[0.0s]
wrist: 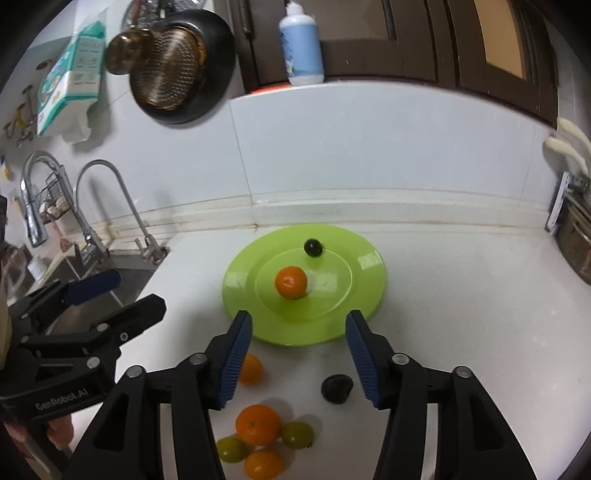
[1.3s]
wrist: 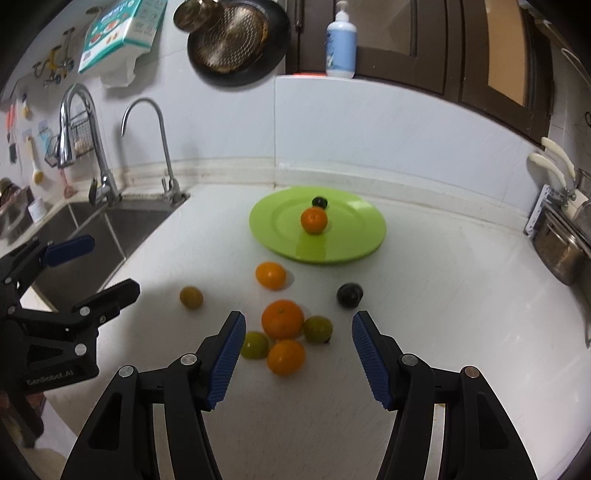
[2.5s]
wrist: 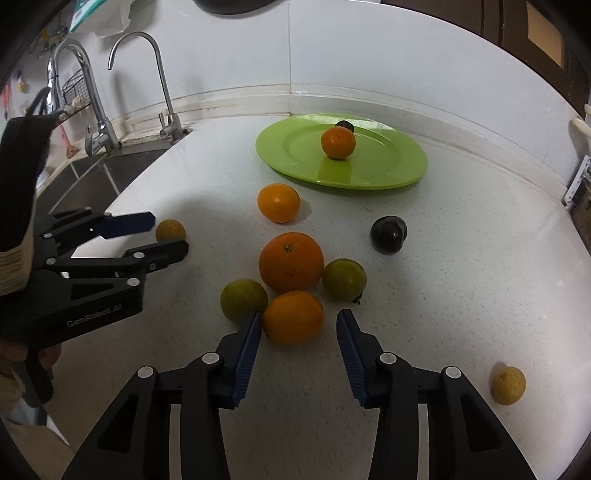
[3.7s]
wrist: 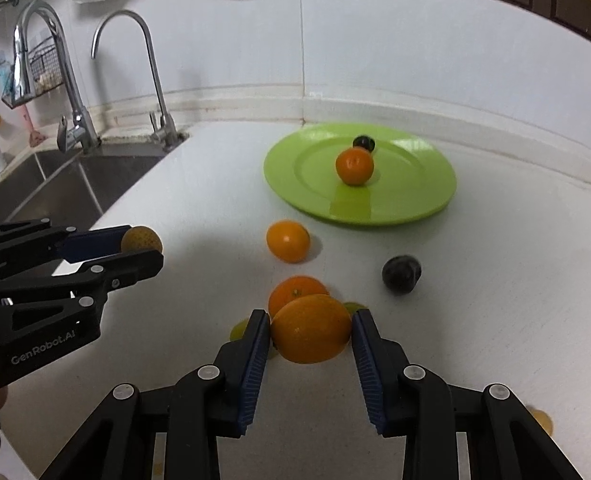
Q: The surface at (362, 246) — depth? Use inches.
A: It's about 9.7 inches away.
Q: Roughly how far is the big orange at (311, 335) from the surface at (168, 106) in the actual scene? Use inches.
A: I'd say 22.2 inches.
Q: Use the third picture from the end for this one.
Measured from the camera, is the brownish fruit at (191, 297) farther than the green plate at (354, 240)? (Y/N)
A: N
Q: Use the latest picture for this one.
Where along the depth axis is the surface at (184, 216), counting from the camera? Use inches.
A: Its depth is about 11.5 inches.
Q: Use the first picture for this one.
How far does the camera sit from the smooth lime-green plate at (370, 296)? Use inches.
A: It's roughly 10.1 inches from the lens.
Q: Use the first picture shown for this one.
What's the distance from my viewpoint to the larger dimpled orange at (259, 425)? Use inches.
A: The larger dimpled orange at (259, 425) sits about 5.7 inches away.
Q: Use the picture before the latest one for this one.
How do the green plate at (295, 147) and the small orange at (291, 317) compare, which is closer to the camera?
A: The small orange is in front.
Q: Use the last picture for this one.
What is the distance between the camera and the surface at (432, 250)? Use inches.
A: Estimated at 9.4 inches.
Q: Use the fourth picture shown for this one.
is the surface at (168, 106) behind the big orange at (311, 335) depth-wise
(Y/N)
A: Y
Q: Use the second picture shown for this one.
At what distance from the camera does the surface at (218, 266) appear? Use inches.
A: 11.5 inches from the camera.
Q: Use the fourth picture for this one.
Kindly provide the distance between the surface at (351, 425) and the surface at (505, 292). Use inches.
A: It's about 6.5 inches.
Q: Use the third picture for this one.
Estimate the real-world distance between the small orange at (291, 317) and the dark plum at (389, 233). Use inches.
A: Roughly 3.7 inches in a straight line.
